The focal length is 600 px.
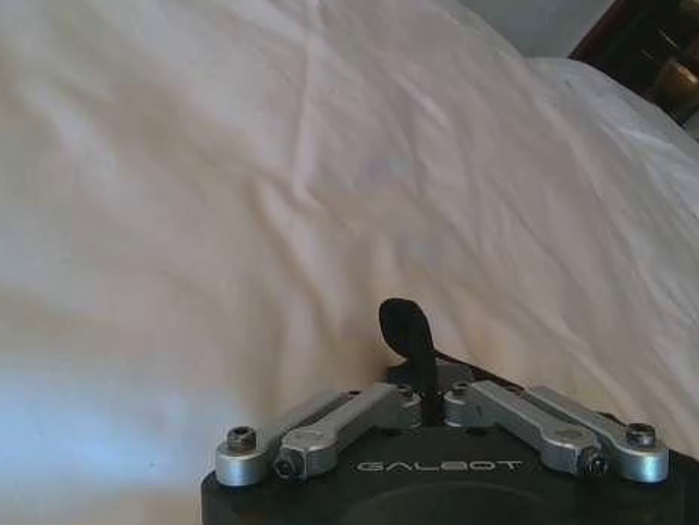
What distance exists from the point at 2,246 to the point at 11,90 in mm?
76

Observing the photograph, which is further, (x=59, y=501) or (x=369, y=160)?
(x=369, y=160)

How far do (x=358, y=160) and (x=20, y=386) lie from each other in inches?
8.49

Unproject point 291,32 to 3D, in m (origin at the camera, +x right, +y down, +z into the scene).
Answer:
(-0.038, -0.155, 0.400)

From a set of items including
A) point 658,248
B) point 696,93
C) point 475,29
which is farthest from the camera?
point 696,93

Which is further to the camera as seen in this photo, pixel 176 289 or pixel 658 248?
pixel 658 248

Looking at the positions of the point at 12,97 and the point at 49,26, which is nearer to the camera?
the point at 12,97

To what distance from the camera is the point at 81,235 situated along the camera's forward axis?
176 mm

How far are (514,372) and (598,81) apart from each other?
1.394 m

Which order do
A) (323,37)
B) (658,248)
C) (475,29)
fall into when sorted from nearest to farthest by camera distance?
1. (323,37)
2. (658,248)
3. (475,29)

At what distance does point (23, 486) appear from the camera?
0.414ft

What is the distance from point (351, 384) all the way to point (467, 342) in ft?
0.269

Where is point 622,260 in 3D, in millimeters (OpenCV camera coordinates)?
(255, -2, 542)

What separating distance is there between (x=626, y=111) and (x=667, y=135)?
0.336 ft

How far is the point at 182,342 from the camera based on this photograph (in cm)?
16.9

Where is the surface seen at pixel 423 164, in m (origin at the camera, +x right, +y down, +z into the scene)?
(0.051, -0.067, 0.405)

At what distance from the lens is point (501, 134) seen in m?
0.581

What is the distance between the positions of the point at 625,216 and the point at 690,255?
0.125 m

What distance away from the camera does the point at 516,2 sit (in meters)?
3.279

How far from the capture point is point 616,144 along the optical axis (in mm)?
1012

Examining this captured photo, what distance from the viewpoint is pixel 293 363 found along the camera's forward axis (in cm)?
18.7

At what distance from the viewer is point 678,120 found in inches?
93.82

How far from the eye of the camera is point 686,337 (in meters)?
0.507
